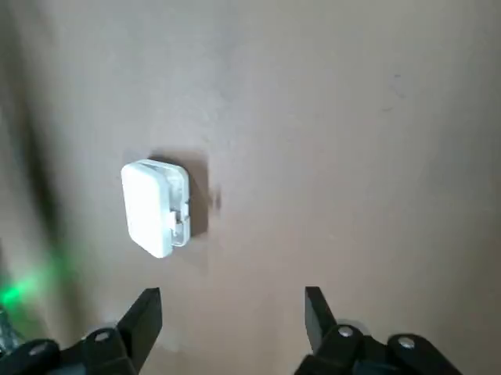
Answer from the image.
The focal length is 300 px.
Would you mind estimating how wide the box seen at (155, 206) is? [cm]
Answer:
7.7 cm
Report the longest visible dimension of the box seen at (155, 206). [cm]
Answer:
11.8 cm
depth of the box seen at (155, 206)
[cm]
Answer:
34.6 cm
